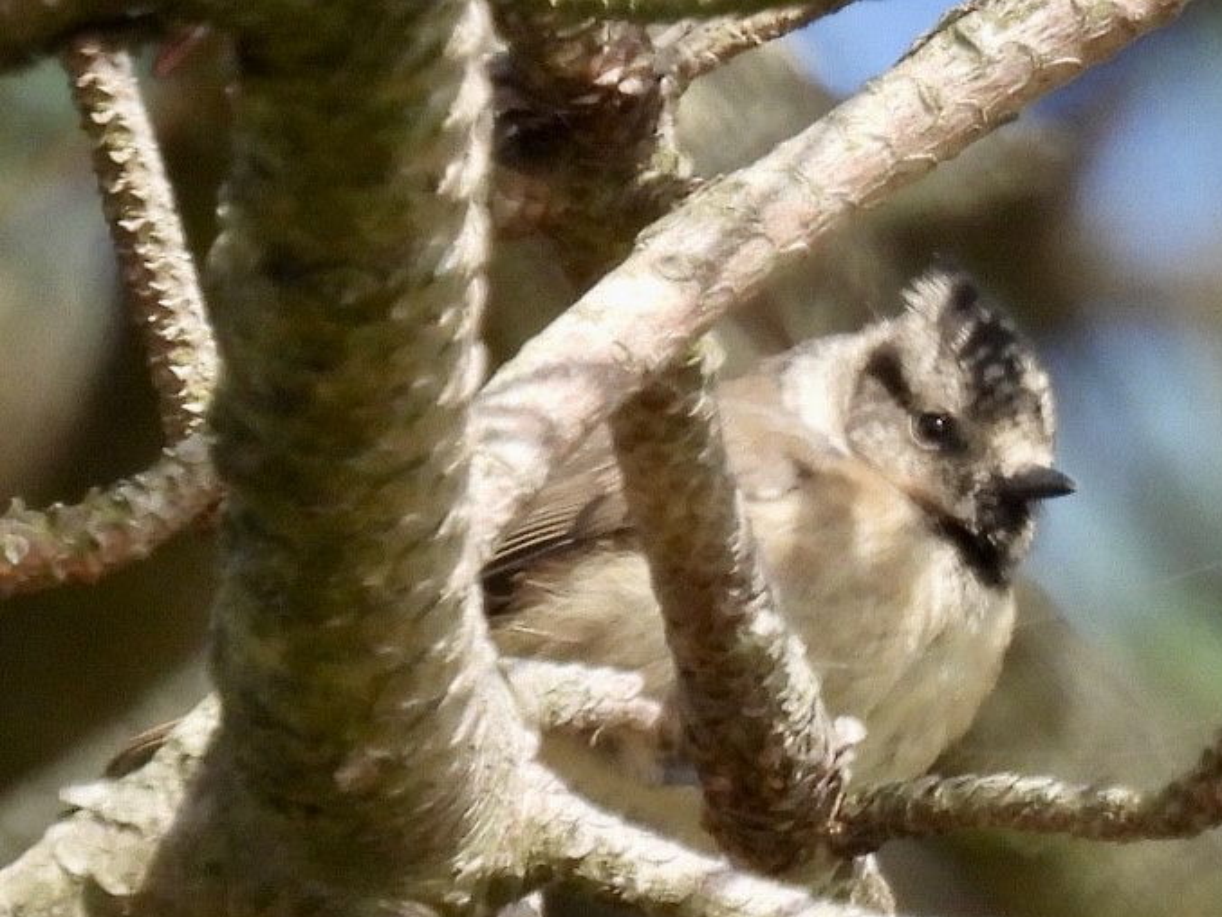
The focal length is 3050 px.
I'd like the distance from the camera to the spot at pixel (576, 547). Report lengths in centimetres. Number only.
31.2
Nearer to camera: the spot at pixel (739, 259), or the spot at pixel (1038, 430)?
spot at pixel (739, 259)
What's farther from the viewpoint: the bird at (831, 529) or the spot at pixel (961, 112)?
bird at (831, 529)
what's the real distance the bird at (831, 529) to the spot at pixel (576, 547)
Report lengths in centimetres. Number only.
2.6
